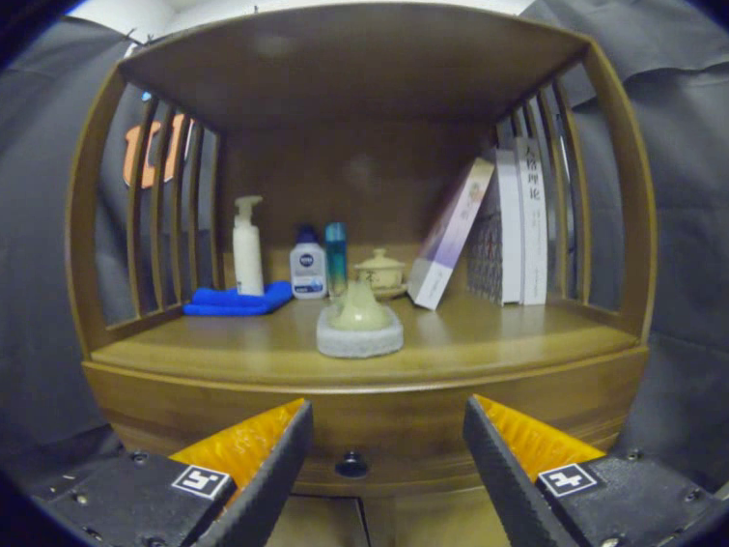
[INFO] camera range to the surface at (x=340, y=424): 20 cm.
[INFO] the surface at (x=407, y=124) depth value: 52 cm.
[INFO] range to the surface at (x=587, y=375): 19 cm.
